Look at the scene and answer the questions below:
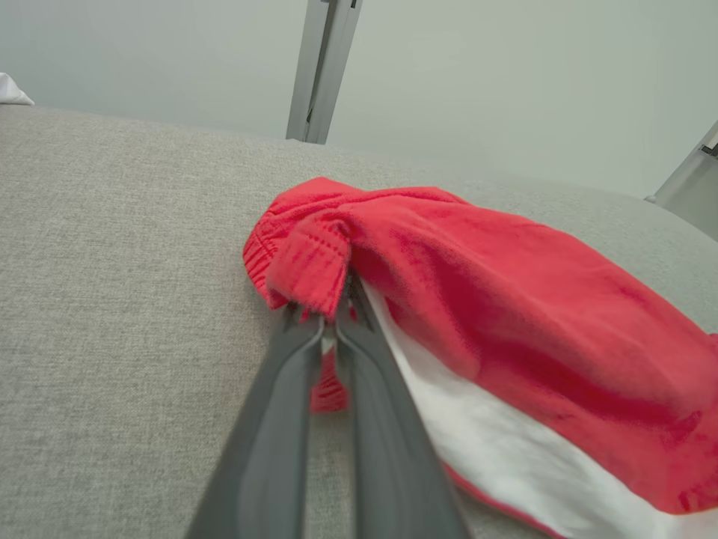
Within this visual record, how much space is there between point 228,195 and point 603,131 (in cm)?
90.1

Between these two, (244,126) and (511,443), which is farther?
(244,126)

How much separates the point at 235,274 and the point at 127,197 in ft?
0.313

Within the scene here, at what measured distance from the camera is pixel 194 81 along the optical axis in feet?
1.767

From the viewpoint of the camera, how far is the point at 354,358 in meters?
0.077

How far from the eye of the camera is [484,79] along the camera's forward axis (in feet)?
2.232

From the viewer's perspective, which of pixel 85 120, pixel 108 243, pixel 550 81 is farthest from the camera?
pixel 550 81

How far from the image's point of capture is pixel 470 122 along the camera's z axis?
2.409 ft

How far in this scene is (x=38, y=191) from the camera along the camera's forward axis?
0.195m

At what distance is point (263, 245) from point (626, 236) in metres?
0.403

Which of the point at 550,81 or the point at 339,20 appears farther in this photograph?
the point at 550,81

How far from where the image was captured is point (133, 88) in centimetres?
51.8

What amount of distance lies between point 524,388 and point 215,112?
617 mm

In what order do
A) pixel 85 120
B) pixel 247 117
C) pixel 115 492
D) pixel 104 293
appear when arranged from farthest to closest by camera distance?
pixel 247 117, pixel 85 120, pixel 104 293, pixel 115 492

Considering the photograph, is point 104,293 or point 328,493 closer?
point 328,493

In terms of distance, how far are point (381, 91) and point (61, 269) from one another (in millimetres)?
604

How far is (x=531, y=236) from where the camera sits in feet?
0.678

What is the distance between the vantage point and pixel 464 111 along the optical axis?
714 millimetres

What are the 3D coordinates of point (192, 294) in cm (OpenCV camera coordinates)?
(-8.4, 1.3, 17.6)

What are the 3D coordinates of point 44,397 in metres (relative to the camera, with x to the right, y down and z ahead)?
(-0.120, 0.049, 0.125)

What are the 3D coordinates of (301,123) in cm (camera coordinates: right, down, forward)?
(-10.4, -26.4, 64.1)

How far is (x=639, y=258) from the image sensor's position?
1.216 ft

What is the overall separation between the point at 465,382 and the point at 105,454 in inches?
5.17
